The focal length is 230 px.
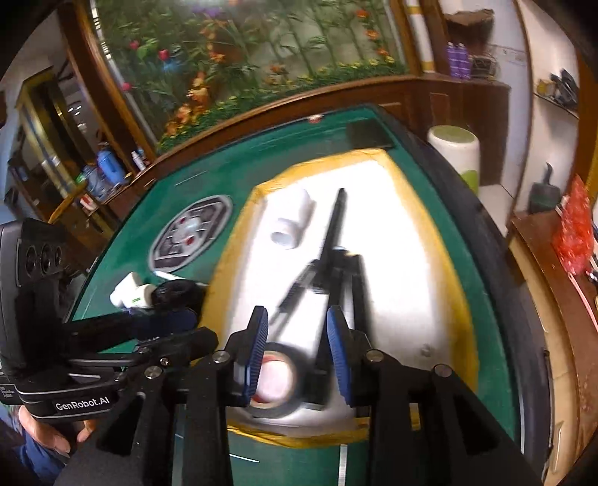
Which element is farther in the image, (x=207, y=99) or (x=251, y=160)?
(x=207, y=99)

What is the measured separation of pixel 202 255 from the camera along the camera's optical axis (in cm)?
31.4

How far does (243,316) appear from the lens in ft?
0.708

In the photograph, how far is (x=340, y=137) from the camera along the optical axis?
17.26 inches

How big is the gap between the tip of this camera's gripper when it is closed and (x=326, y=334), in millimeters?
53

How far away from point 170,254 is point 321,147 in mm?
348

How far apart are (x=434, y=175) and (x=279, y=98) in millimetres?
1183

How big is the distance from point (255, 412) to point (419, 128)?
4.941 ft

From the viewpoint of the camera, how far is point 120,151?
123.7 centimetres

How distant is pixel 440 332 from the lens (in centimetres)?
13.9

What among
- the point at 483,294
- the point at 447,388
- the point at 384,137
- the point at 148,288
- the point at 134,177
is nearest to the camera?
the point at 447,388

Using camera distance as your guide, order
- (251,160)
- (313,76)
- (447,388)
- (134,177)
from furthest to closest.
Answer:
(134,177), (313,76), (251,160), (447,388)

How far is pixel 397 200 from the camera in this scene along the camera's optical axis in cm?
23.3

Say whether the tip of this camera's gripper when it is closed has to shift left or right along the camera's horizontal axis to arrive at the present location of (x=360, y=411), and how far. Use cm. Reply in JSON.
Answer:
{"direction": "right", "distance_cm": 4.1}

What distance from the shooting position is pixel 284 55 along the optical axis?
3.102 ft

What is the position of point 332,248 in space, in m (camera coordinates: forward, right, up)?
(0.223, 0.033, 0.003)

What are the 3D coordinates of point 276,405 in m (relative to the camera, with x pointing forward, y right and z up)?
(0.134, -0.015, -0.107)

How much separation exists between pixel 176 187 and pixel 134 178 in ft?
4.052

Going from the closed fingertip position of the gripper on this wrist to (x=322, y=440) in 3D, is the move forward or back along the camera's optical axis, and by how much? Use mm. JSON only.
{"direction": "back", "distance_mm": 34}

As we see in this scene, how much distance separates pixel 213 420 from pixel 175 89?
1.652m

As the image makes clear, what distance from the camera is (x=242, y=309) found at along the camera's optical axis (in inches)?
8.71

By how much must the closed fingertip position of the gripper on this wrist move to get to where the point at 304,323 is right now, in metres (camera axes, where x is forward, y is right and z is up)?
(0.060, 0.004, -0.025)

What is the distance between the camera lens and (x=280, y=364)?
16.4 centimetres

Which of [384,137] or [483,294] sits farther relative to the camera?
[384,137]

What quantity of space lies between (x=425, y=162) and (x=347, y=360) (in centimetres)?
31.6

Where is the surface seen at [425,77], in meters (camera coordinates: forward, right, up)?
(0.849, 0.709, 0.964)

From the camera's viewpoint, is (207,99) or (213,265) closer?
(213,265)
